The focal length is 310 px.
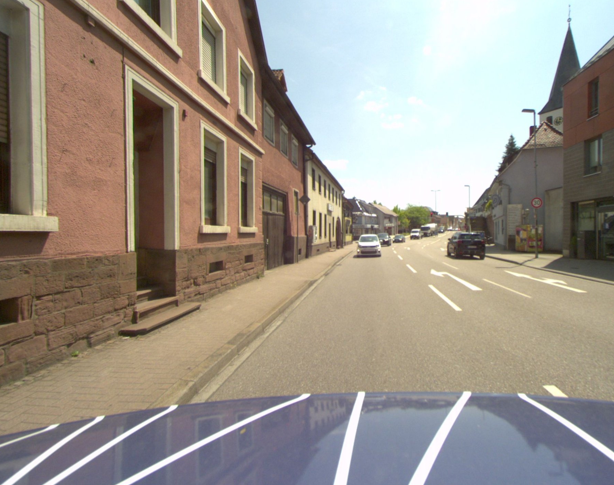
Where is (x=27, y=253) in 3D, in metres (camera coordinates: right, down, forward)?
(-2.70, 0.10, 3.66)

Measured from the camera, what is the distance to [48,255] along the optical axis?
3.88m

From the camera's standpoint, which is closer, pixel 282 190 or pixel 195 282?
pixel 195 282

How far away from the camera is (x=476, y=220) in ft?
159

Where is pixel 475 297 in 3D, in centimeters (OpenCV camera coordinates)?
(404, 132, 690)

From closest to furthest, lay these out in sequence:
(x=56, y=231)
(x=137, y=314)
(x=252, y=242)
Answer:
(x=56, y=231) < (x=137, y=314) < (x=252, y=242)

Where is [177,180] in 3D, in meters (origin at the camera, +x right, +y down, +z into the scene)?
(-2.22, -1.11, 6.07)

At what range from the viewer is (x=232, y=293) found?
8.31 metres

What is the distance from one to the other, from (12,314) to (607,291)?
1141cm

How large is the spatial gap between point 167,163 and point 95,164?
152cm

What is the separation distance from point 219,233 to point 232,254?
1014mm

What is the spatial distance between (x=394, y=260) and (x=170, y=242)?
43.2 ft

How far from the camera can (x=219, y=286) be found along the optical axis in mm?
7716

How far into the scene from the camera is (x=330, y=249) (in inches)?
1011

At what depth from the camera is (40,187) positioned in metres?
3.77

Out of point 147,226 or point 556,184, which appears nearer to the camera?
point 147,226

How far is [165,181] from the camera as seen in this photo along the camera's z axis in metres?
5.87

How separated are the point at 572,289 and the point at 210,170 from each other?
995cm

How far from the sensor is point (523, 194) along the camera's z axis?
21331 mm

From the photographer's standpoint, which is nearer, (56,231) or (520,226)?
(56,231)

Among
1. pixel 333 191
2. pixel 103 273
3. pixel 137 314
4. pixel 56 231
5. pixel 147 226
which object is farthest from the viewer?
pixel 333 191

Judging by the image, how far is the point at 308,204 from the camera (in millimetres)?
15038

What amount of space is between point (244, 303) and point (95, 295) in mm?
3264
